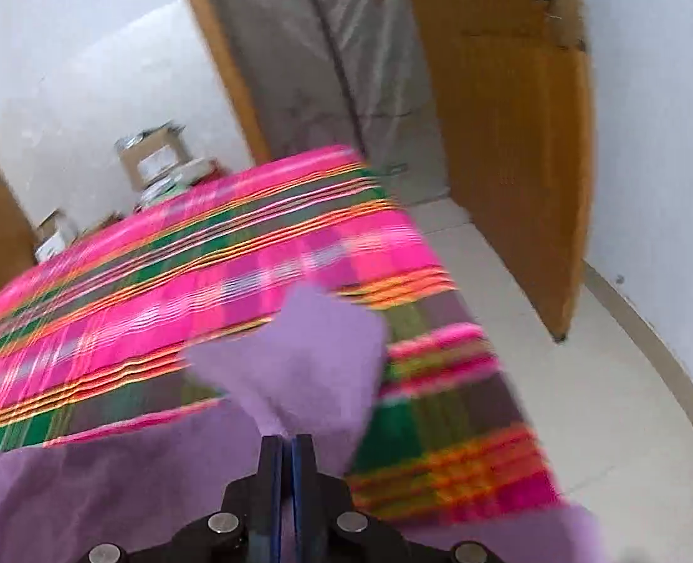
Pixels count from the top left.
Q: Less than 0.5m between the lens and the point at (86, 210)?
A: no
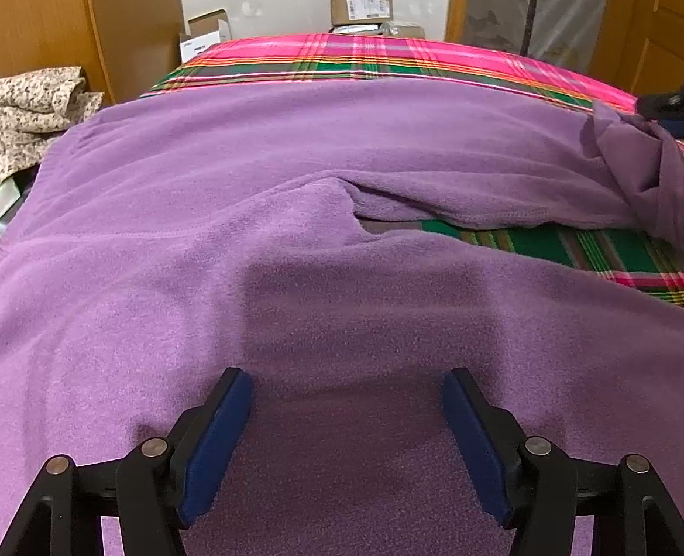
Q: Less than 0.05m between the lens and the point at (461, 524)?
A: no
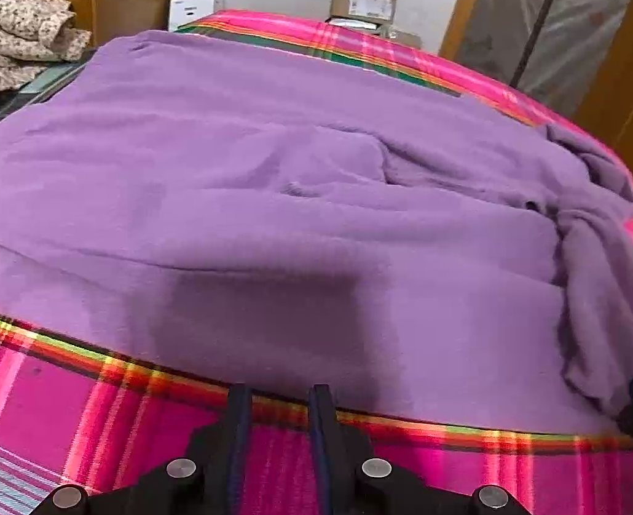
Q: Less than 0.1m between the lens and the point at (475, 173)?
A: no
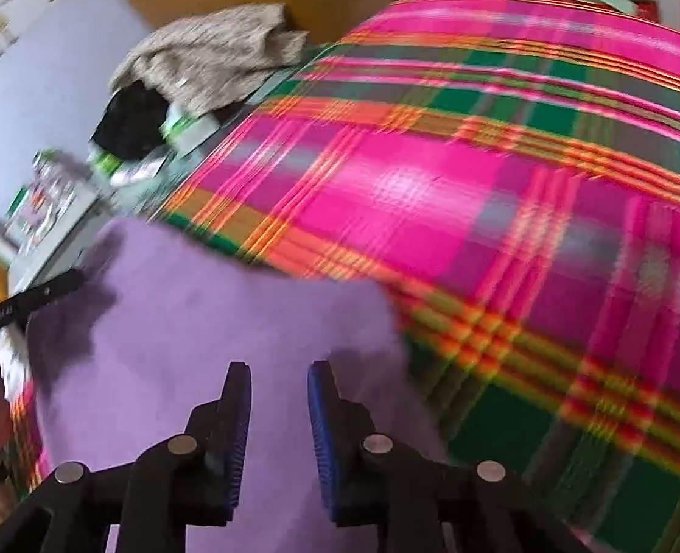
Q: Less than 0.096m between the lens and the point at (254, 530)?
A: no
